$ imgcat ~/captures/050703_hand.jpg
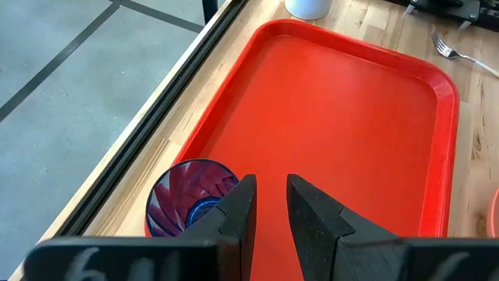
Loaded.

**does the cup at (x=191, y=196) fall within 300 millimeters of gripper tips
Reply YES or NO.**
YES

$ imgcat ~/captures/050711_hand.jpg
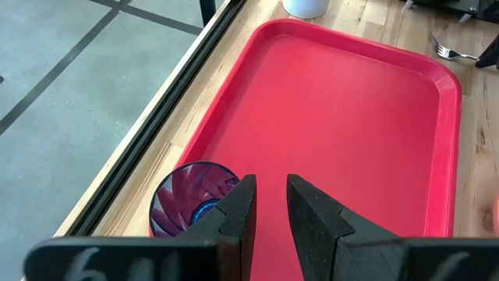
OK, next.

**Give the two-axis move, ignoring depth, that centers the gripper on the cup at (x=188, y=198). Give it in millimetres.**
74 left and 84 down

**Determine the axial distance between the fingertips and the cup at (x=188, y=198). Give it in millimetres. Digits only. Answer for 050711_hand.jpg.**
124

